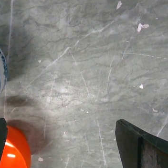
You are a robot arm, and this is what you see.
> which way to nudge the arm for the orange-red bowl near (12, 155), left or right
left
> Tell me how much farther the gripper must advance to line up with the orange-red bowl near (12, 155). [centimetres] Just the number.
5.2
